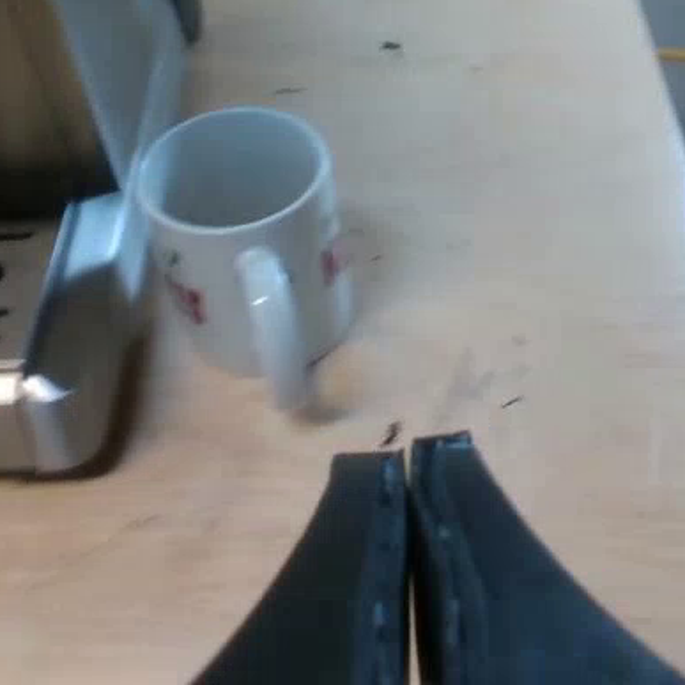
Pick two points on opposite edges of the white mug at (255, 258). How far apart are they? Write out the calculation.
True span ≈ 7.8 cm
Endpoints: (160, 275), (338, 245)
Span in the image = √((338 - 160)² + (275 - 245)²) = 181 px
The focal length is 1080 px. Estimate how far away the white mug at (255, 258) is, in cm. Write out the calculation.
Distance from the camera = focal length · true span / span in the image = 1080 · 7.8 / 181 = 46.5 cm
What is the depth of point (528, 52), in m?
0.67
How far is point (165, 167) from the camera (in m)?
0.47
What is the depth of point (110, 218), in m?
0.50
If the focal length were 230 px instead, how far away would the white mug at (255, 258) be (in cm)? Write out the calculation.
Distance from the camera = focal length · true span / span in the image = 230 · 7.8 / 181 = 9.9 cm
